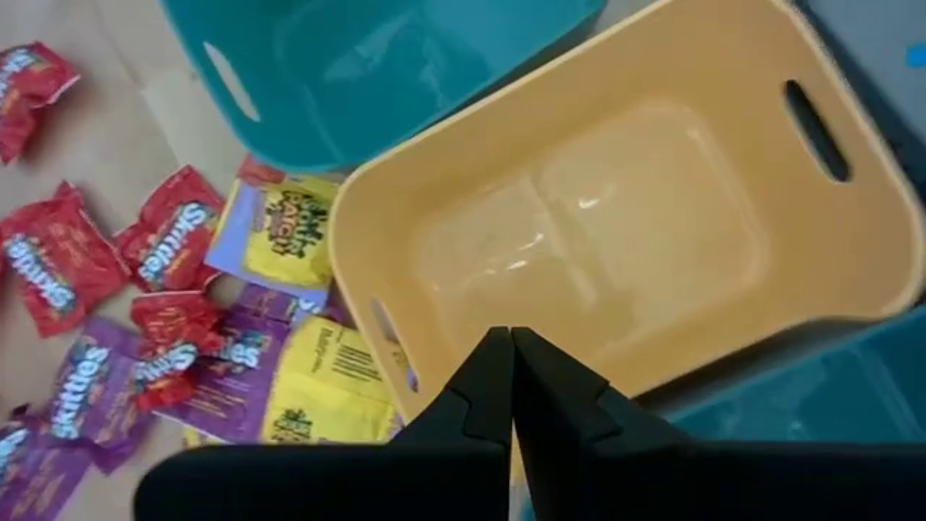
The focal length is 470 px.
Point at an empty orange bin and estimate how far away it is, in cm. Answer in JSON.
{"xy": [635, 230], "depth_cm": 25.2}
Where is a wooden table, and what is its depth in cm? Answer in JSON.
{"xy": [138, 138], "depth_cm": 30.2}
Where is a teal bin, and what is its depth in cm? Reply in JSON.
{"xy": [375, 65], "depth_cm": 27.8}
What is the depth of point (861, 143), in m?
0.173
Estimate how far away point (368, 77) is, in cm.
27.9
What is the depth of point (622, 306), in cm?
25.1
